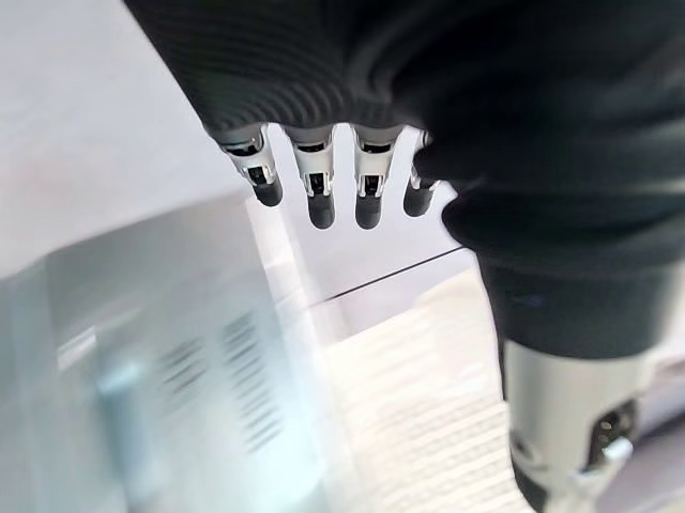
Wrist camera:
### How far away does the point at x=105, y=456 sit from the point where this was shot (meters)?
0.191

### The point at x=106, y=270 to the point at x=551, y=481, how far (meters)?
0.243

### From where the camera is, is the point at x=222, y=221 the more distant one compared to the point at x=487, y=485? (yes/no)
no

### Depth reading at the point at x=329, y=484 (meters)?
0.201

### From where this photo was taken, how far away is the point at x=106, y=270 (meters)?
0.208

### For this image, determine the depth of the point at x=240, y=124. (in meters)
0.091

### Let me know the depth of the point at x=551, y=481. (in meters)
0.083

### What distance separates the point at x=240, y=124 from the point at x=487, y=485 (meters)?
0.340

